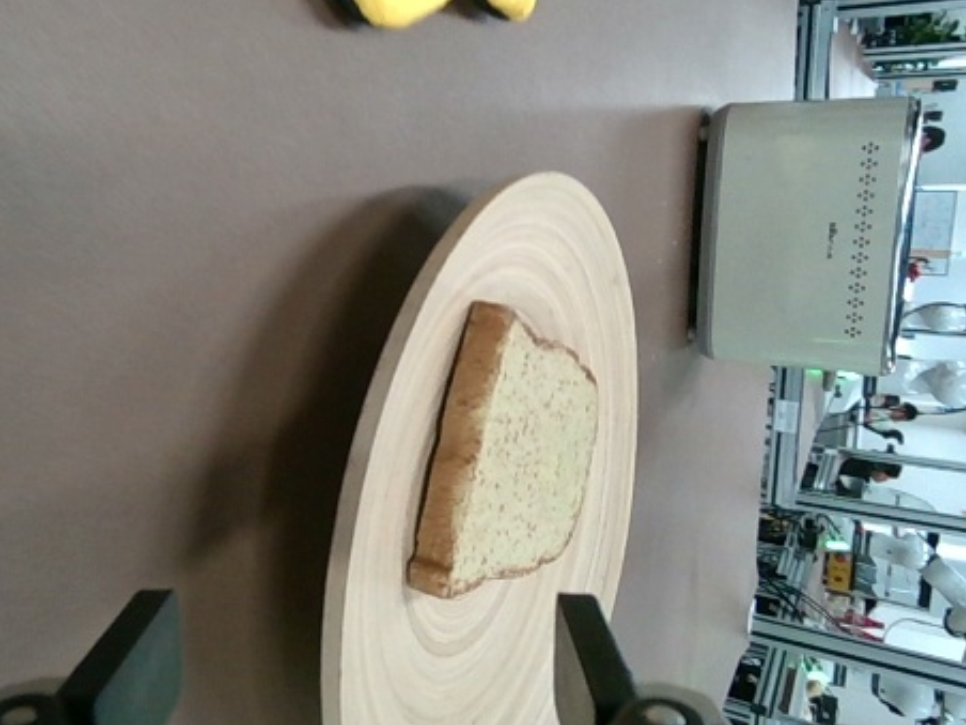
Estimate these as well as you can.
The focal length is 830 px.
The left/right gap between the gripper fingers and the toast at (x=511, y=454) measures 0.050m right.
The depth of the toast at (x=511, y=454) is 0.352m.
